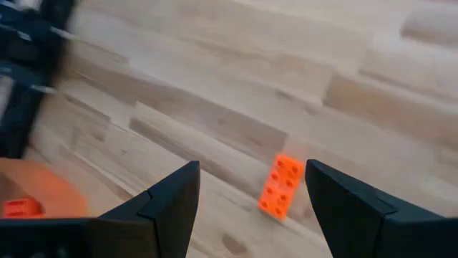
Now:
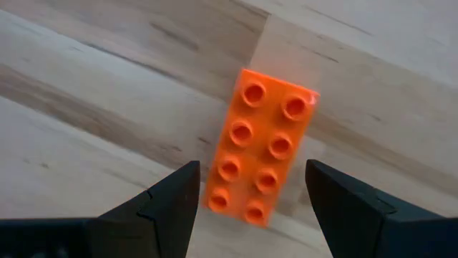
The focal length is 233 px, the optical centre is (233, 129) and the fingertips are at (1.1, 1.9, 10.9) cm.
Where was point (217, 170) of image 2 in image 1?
[264, 190]
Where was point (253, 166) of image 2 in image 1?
[278, 190]
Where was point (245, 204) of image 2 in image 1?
[274, 207]
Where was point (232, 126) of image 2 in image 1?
[271, 174]
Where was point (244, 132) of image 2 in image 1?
[275, 177]
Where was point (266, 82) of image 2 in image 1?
[285, 159]
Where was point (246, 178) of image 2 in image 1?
[275, 195]
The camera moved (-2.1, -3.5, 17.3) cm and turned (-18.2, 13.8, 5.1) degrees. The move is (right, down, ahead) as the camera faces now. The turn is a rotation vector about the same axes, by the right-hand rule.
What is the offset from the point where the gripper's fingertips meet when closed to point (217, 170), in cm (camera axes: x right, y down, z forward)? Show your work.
In image 1: (264, 190)
Lens distortion: small
Corrected for the turn = (264, 190) rotated by (18.2, -13.8, -5.1) degrees = (209, 114)
Parallax in y = 114 - 170 = -56 px
Pixels from centre = 114 - 129 = -15 px
Depth = (focal length · move down - pixels from centre · move ahead) / parallax = (233 · (-3.5) - (-15) · 17.3) / (-56) = (-815.5 - (-259.5)) / (-56) = -556 / (-56) = 9.9 cm
Right of the camera = (x - centre x) · depth / focal length = (217 - 233) · 9.9 / 233 = -0.7 cm
Down from the camera = (y - centre y) · depth / focal length = (170 - 129) · 9.9 / 233 = 1.7 cm
From the fingertips = (right, down, depth) - fingertips = (-0.7, 1.7, 9.9) - (1.1, 1.9, 10.9) = (-1.8, -0.2, -1.0) cm
Between the fingers? yes
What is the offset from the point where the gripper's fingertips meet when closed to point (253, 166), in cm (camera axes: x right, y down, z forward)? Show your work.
In image 1: (278, 190)
Lens distortion: small
Corrected for the turn = (278, 190) rotated by (18.2, -13.8, -5.1) degrees = (222, 112)
Parallax in y = 112 - 166 = -54 px
Pixels from centre = 112 - 129 = -17 px
Depth = (focal length · move down - pixels from centre · move ahead) / parallax = (233 · (-3.5) - (-17) · 17.3) / (-54) = (-815.5 - (-294.1)) / (-54) = -521.4 / (-54) = 9.7 cm
Right of the camera = (x - centre x) · depth / focal length = (253 - 233) · 9.7 / 233 = 0.8 cm
Down from the camera = (y - centre y) · depth / focal length = (166 - 129) · 9.7 / 233 = 1.5 cm
From the fingertips = (right, down, depth) - fingertips = (0.8, 1.5, 9.7) - (1.1, 1.9, 10.9) = (-0.3, -0.4, -1.2) cm
Between the fingers? yes
